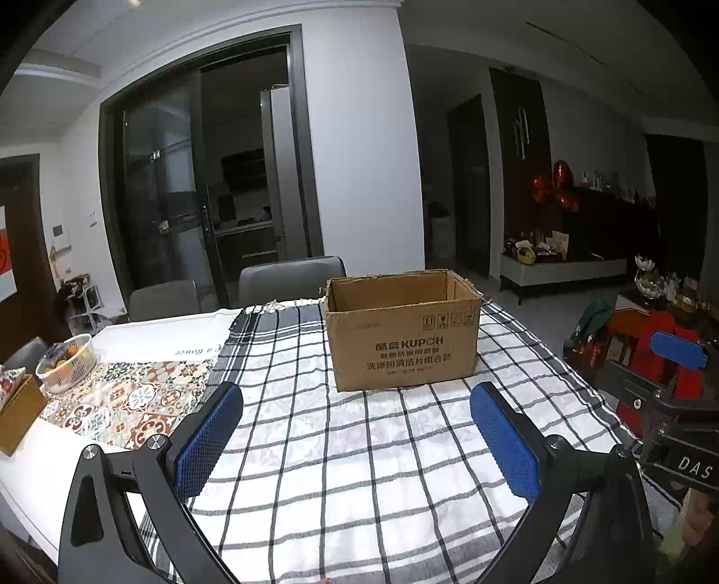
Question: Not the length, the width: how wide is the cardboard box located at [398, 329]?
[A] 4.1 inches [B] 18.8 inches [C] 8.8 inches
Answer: C

